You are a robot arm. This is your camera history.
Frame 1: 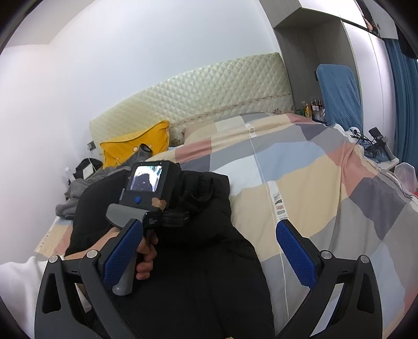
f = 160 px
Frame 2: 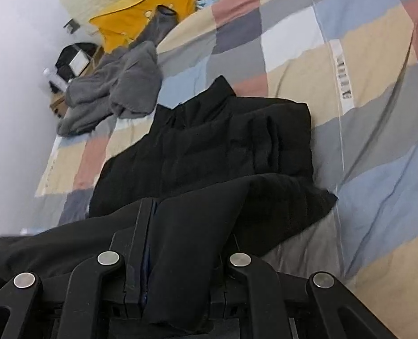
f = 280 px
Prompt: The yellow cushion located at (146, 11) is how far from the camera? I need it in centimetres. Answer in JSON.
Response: {"result_cm": 117.8}

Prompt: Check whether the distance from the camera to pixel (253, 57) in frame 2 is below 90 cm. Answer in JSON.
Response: {"result": true}

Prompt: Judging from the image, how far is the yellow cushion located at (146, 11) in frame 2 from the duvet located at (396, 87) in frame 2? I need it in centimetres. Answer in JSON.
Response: {"result_cm": 118.9}

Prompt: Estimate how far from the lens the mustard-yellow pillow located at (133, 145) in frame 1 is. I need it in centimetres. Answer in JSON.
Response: {"result_cm": 107.6}

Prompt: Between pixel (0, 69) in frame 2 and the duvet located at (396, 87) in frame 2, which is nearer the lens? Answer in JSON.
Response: {"result": "duvet located at (396, 87) in frame 2"}

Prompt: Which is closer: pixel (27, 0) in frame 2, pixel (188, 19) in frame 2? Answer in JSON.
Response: {"result": "pixel (188, 19) in frame 2"}

